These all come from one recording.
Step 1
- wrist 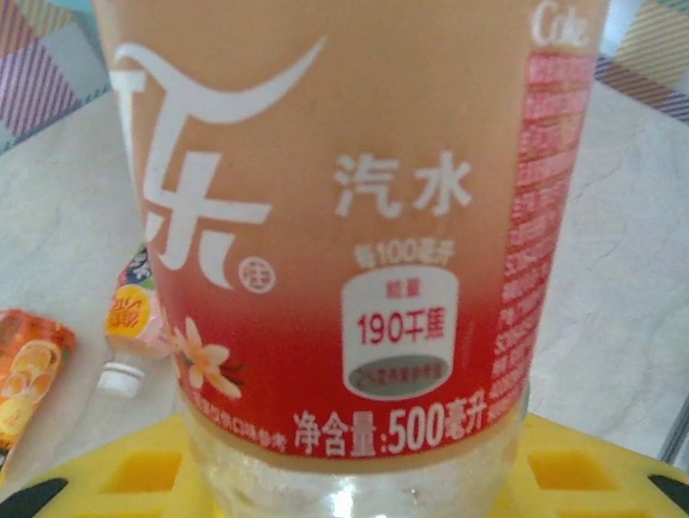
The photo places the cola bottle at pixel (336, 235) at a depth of 4.6 centimetres.
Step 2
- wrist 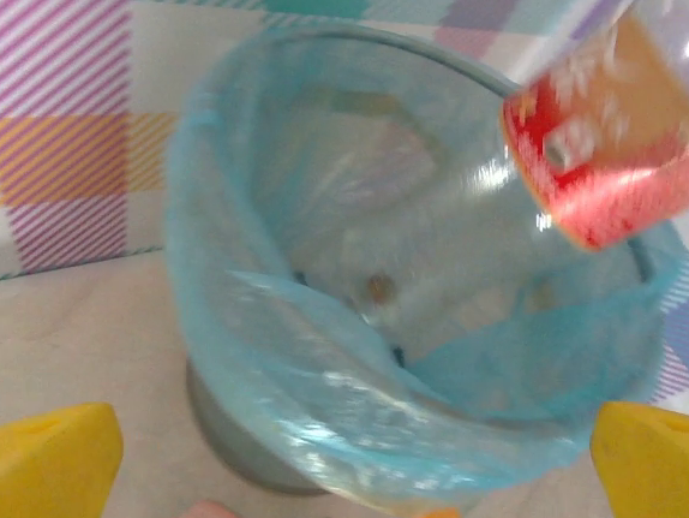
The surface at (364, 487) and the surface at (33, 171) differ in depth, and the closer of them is the surface at (364, 487).
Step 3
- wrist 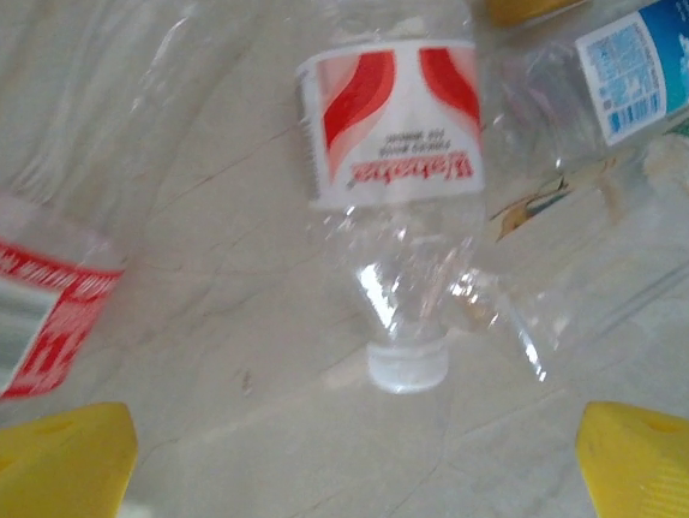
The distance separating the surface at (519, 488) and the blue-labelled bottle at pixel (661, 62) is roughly 21.4 centimetres.
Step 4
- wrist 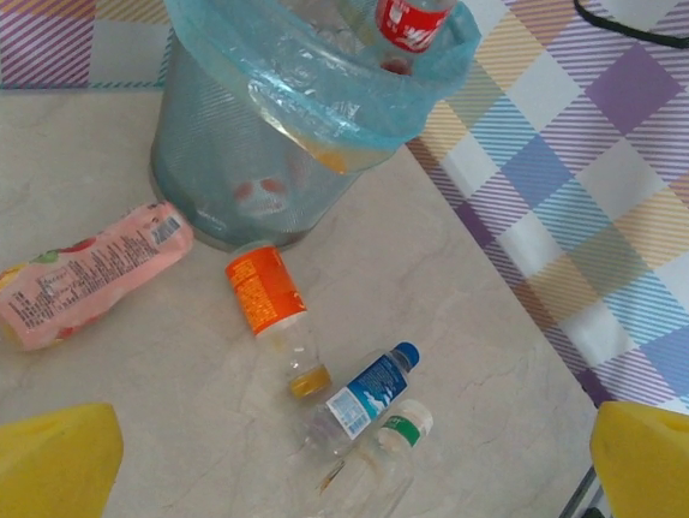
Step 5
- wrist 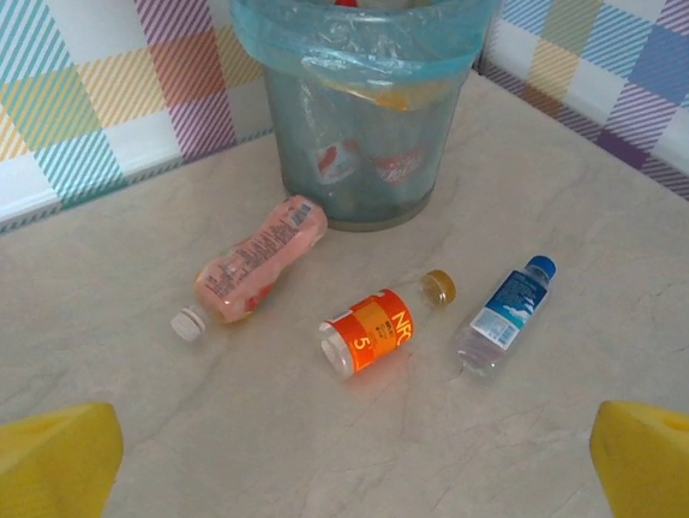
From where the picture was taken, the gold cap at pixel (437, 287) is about 50.3 centimetres away.
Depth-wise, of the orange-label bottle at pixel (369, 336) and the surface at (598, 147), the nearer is the orange-label bottle at pixel (369, 336).
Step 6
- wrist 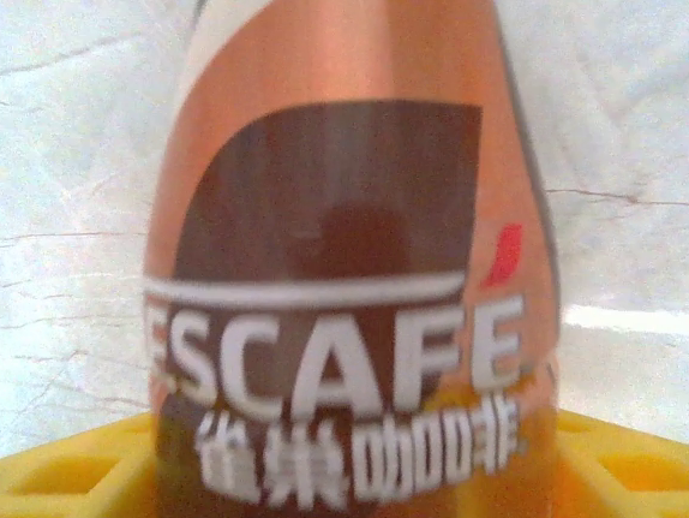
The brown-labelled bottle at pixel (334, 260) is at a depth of 5.2 centimetres.
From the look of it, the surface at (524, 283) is 6.0 centimetres from the camera.
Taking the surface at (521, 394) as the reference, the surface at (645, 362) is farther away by 4.3 centimetres.
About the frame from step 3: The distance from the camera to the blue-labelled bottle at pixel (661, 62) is 16.9 centimetres.
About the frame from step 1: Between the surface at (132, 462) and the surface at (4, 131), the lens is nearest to the surface at (132, 462).
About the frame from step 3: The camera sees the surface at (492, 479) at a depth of 24.7 centimetres.
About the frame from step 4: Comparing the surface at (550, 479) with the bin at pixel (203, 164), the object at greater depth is the surface at (550, 479).
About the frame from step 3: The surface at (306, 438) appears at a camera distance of 22.1 centimetres.
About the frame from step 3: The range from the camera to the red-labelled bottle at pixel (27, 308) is 13.4 centimetres.
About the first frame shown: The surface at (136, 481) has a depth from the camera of 7.0 centimetres.
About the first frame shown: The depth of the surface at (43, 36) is 53.3 centimetres.
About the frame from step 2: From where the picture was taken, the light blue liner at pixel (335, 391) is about 15.9 centimetres away.
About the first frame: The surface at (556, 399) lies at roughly 39.5 centimetres from the camera.
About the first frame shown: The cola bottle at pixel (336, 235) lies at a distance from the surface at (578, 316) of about 44.6 centimetres.
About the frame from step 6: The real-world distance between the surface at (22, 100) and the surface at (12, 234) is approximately 3.4 centimetres.
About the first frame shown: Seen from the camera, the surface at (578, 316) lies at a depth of 43.2 centimetres.
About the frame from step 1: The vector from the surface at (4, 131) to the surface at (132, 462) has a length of 64.4 centimetres.
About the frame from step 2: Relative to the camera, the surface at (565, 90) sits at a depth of 14.0 centimetres.
